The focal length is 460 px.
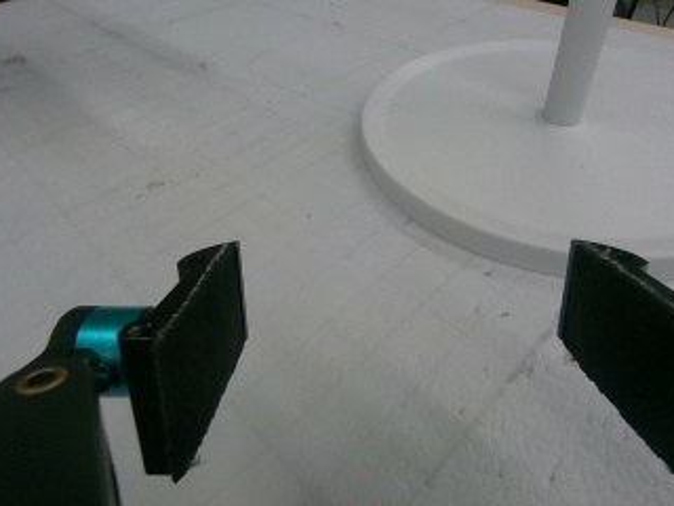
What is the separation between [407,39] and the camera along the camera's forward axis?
34.7 cm

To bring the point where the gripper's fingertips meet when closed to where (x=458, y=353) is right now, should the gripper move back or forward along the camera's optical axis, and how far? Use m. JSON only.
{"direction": "forward", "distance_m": 0.038}

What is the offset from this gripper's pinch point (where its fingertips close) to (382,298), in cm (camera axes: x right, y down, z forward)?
(0.4, 1.0, 5.7)

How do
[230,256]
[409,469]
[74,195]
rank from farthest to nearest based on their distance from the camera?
[74,195] → [409,469] → [230,256]

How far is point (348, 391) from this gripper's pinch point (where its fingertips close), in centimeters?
5.0

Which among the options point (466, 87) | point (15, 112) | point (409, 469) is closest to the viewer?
point (409, 469)

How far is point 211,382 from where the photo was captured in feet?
0.277

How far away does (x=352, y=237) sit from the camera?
19.4 cm

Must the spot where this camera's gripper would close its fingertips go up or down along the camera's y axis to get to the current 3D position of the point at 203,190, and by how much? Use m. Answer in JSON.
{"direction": "up", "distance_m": 0.037}

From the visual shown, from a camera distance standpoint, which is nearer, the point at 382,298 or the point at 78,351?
the point at 78,351

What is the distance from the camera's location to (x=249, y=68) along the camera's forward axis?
0.327 metres

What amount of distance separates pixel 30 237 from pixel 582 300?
222 mm

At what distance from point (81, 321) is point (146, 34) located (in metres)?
0.384

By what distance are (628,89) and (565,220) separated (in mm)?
129

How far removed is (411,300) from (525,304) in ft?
0.133

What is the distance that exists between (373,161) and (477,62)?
126mm

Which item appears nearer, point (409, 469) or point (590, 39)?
point (409, 469)

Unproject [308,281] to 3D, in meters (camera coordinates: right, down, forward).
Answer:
(-0.011, 0.011, 0.178)

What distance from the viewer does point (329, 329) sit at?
6.33 inches

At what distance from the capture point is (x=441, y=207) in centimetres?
18.5

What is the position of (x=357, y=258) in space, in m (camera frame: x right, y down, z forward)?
(0.008, 0.002, 0.185)

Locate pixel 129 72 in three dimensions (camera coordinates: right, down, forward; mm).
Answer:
(-149, -130, 334)

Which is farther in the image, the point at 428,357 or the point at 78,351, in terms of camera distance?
the point at 428,357

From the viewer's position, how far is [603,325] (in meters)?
0.086

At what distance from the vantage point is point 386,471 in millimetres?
126

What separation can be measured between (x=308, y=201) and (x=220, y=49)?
21.0cm

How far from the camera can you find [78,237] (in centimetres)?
20.7
